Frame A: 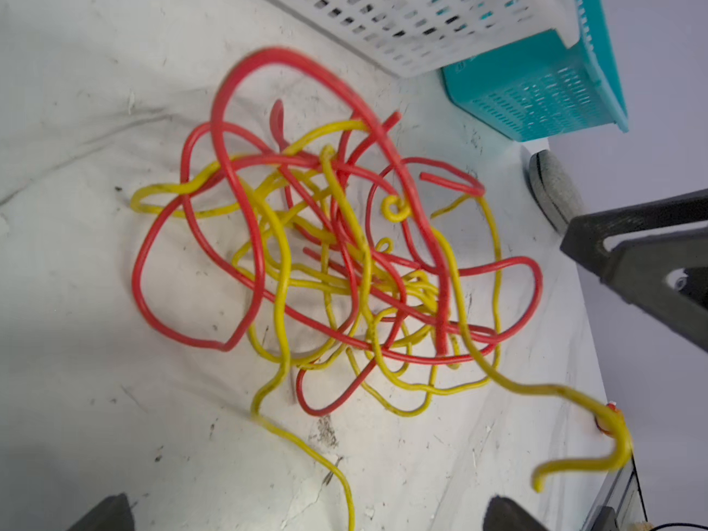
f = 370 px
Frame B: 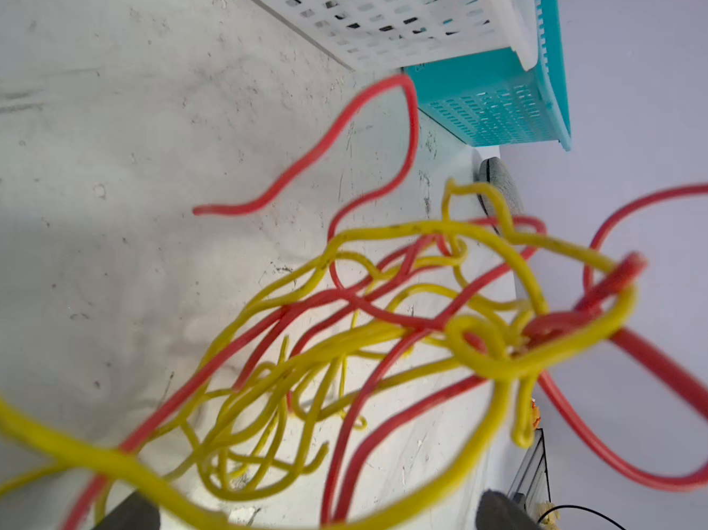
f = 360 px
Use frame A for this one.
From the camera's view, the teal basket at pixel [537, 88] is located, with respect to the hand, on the right.
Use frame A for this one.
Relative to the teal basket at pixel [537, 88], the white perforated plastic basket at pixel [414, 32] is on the left in the image.
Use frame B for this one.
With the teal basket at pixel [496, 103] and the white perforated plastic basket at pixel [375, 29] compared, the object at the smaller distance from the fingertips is the white perforated plastic basket.
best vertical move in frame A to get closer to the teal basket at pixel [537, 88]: up
